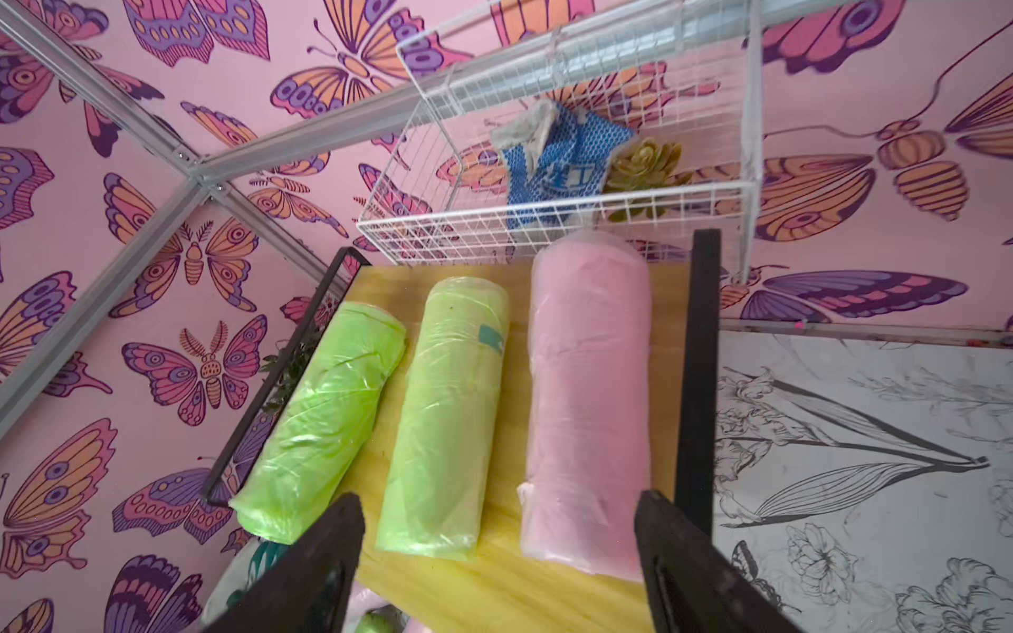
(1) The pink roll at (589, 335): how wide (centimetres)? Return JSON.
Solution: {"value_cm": 4.7}
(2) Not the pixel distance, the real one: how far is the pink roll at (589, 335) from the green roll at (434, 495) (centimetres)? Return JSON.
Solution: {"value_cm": 9.0}
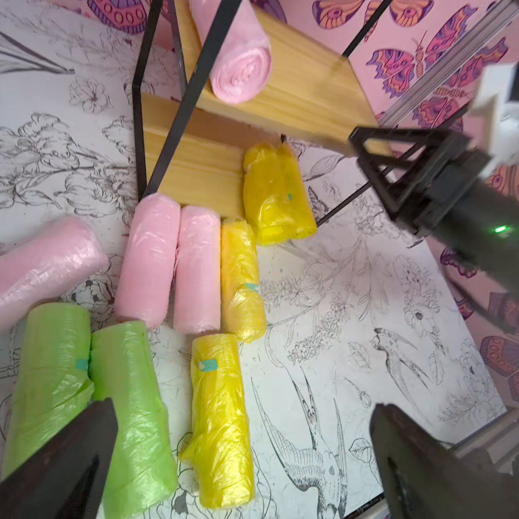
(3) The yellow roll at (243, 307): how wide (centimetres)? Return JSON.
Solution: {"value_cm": 4.5}
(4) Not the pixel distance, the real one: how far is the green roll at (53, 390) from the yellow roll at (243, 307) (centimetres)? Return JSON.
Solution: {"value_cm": 18.6}
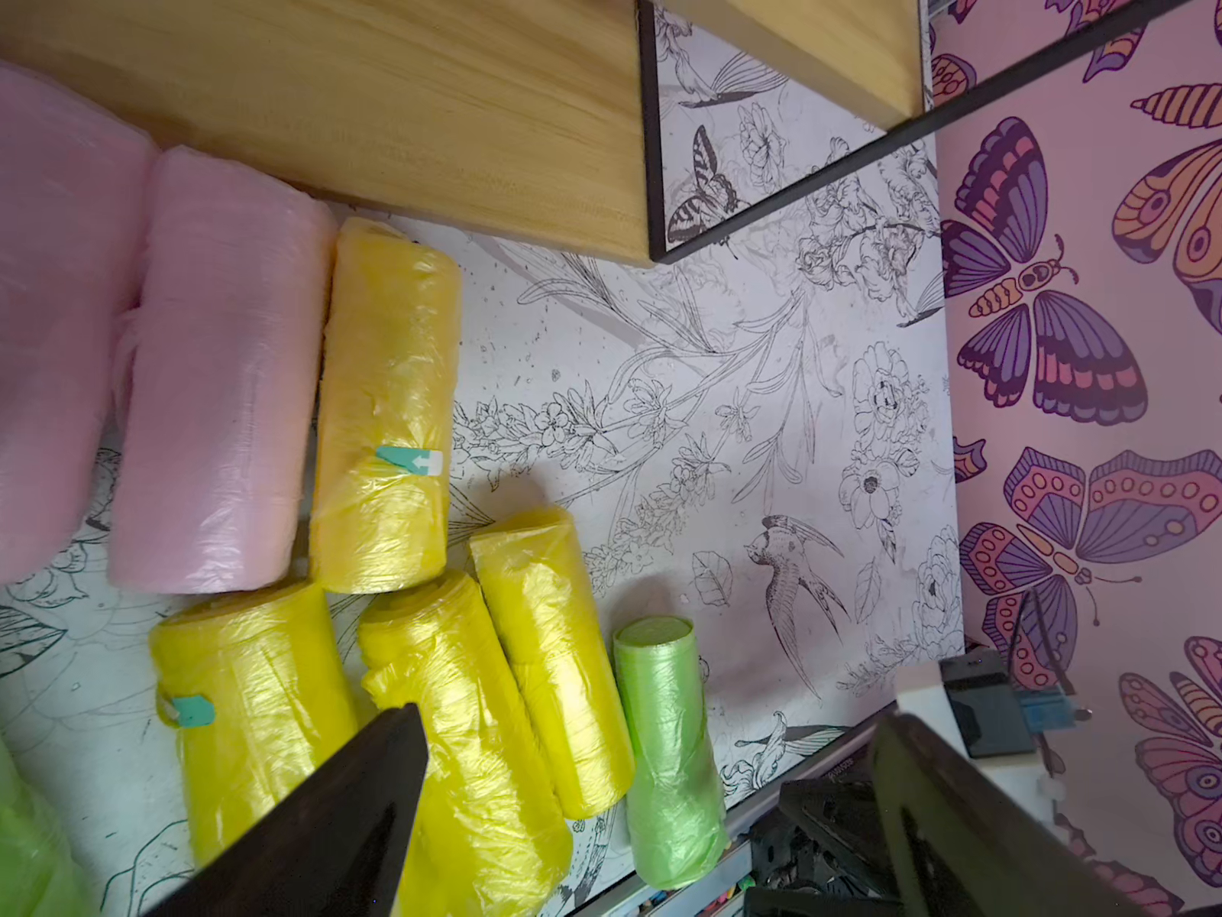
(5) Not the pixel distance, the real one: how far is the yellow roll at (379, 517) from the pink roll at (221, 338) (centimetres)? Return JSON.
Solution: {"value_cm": 7.8}
